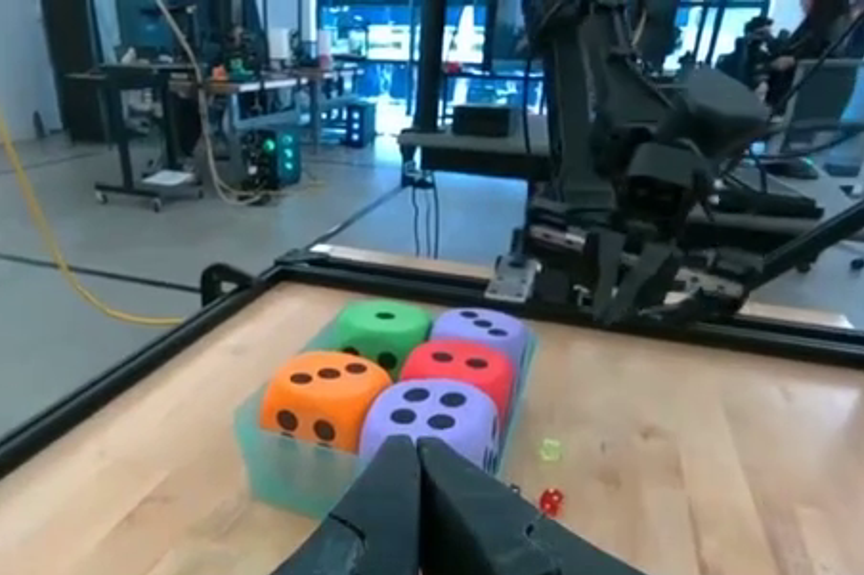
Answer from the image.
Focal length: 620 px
Robot self-check: advance 12 cm in gripper direction; still short of the translucent plastic tray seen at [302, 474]?
yes
What's the forward offset of the red die seen at [448, 360] from the fingertips along the tool axis? Give it in cm. Just the number.
35.7
How far would my fingertips travel in a straight line to get to the purple die seen at [442, 409]? Give it in cm. Just the number.
29.4
What translation, sideways and vertical only, points the jaws at the translucent plastic tray? Give it in cm.
4.8 to the left / 16.7 down
Left or right of the claw is the dice seen at [327, 383]?
left
How far should I advance the hand so its fingertips are level with the dice seen at [327, 383]? Give it in cm. Just the number.
31.0
